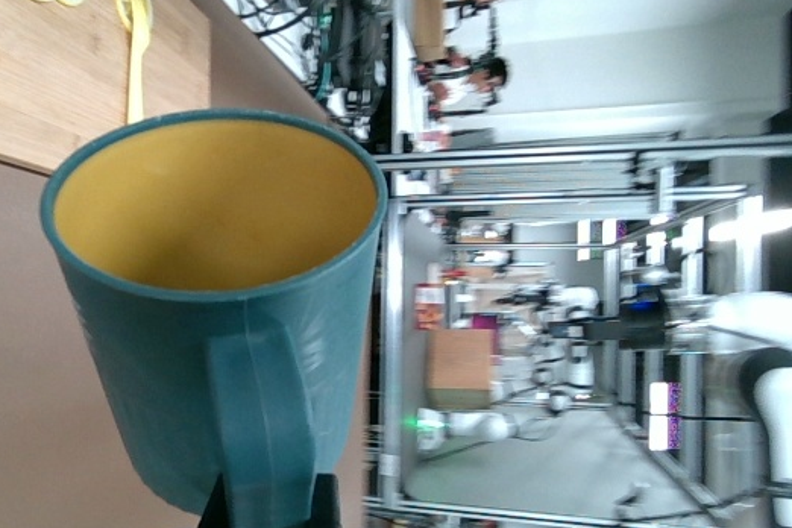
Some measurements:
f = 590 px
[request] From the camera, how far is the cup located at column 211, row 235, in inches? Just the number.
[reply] 7.1
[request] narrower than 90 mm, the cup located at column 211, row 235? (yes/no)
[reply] Yes.
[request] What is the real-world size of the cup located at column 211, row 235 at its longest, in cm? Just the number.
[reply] 11.0
